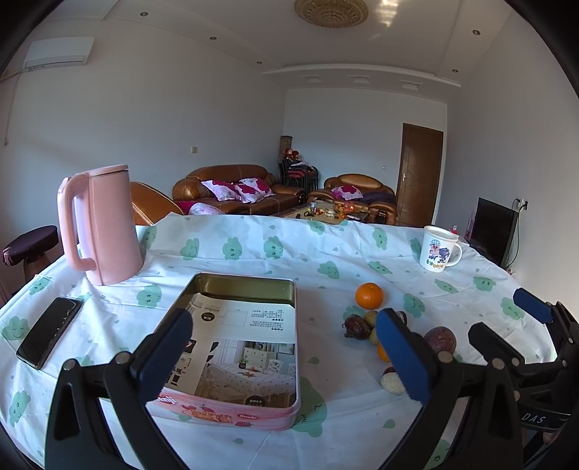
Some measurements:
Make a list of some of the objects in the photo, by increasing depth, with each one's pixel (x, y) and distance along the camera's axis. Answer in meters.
dark dried fruit: [440, 338]; 0.199 m
pink rectangular tin box: [265, 382]; 0.200 m
dark dried fruit: [356, 327]; 0.253 m
pink electric kettle: [108, 239]; 0.310 m
orange fruit: [369, 296]; 0.320 m
white cartoon mug: [440, 249]; 0.434 m
brown leather sofa: [150, 205]; 1.136 m
pink floral pillow: [198, 208]; 1.487 m
brown leather sofa: [190, 187]; 2.448 m
pink floral pillow: [223, 191]; 2.498 m
pink floral pillow: [248, 194]; 2.876 m
pink floral pillow: [258, 184]; 3.248 m
brown leather sofa: [382, 213]; 3.262 m
pink floral pillow: [346, 192]; 3.591 m

